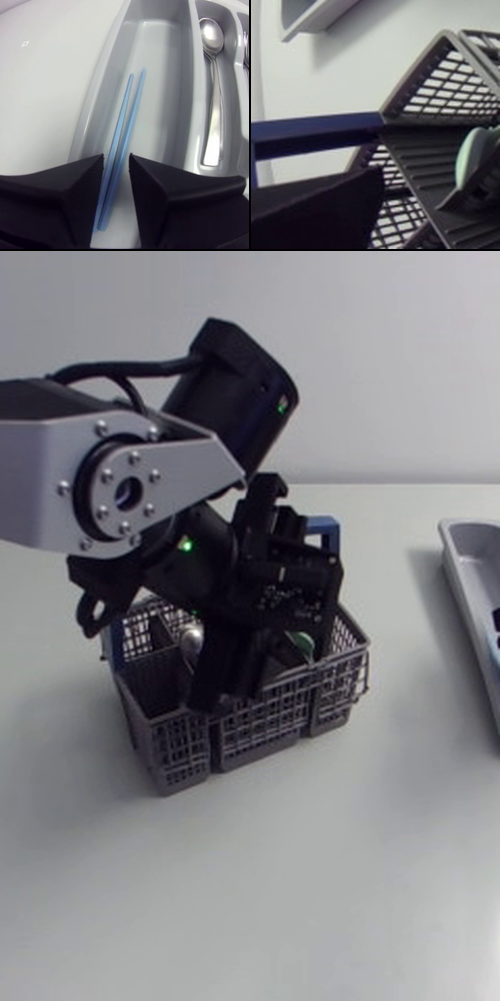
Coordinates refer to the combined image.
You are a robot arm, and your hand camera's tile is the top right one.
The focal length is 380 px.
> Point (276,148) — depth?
I'd say 6.9 inches.
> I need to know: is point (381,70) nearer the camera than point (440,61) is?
no
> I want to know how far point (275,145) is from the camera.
Point (275,145) sits about 6.8 inches away.
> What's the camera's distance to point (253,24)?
It's roughly 29.2 inches from the lens.
